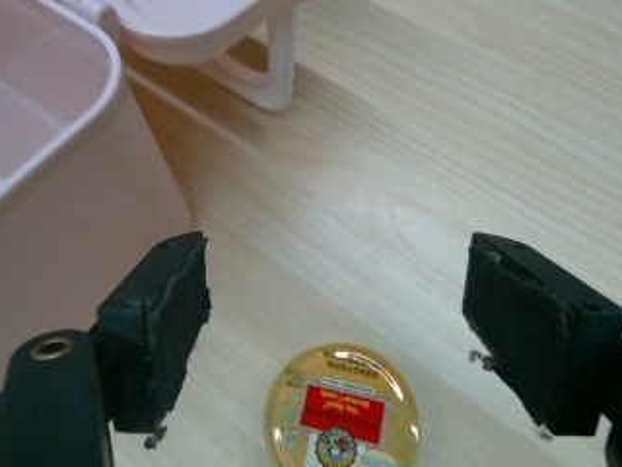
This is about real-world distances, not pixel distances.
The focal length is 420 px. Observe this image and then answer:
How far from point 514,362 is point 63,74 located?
20.9 centimetres

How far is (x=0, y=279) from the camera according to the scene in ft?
0.435

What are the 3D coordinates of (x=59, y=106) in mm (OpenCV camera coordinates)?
(-150, -76, 246)

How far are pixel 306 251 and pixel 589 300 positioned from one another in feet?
0.598

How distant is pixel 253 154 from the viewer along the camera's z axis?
0.884 ft

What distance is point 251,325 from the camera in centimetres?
22.7

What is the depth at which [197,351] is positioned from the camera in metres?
0.221

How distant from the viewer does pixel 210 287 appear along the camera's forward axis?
0.235 m

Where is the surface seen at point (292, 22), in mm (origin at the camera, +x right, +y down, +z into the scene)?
(-9, -105, 209)

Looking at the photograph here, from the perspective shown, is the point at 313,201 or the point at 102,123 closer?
the point at 102,123

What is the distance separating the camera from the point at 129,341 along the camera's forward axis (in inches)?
2.64

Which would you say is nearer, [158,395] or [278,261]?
[158,395]

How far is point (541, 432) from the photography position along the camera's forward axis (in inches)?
8.26

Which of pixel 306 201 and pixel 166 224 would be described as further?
pixel 306 201

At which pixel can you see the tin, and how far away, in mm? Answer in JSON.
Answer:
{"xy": [341, 409], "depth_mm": 189}

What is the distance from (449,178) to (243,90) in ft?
0.457

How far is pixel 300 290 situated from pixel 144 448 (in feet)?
0.358

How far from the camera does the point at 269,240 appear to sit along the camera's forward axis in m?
0.247
